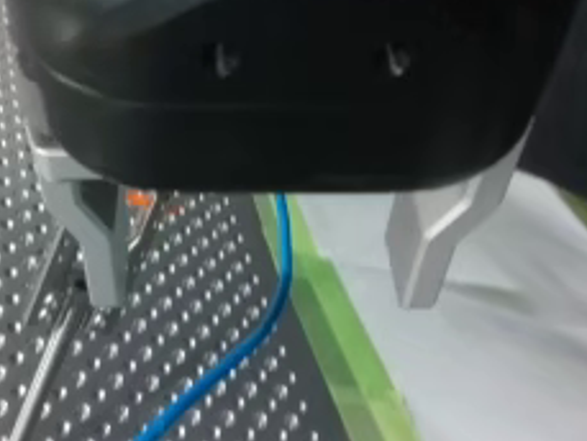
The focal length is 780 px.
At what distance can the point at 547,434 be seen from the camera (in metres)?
0.533

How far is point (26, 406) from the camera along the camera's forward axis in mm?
286

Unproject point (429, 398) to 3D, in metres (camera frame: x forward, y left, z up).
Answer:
(0.500, -0.085, -0.112)

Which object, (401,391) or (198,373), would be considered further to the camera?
(401,391)

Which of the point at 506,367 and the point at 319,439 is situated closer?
the point at 319,439

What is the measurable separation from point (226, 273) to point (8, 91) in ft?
0.696

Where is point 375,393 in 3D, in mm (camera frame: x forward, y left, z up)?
(478, -49, -105)

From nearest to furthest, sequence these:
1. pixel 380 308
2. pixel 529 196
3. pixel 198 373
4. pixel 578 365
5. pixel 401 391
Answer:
1. pixel 198 373
2. pixel 401 391
3. pixel 380 308
4. pixel 578 365
5. pixel 529 196

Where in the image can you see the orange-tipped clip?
(142, 196)

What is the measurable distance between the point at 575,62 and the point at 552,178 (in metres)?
0.127

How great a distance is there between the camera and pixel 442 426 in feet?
1.595

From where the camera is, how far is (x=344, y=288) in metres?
0.550

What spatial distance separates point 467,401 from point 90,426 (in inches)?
10.31

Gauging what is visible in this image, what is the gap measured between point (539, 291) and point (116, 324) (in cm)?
40.7

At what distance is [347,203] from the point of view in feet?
2.133

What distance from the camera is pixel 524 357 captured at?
594 mm

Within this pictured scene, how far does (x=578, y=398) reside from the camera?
23.04 inches

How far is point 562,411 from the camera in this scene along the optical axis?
0.563 metres

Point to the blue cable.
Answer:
(216, 373)
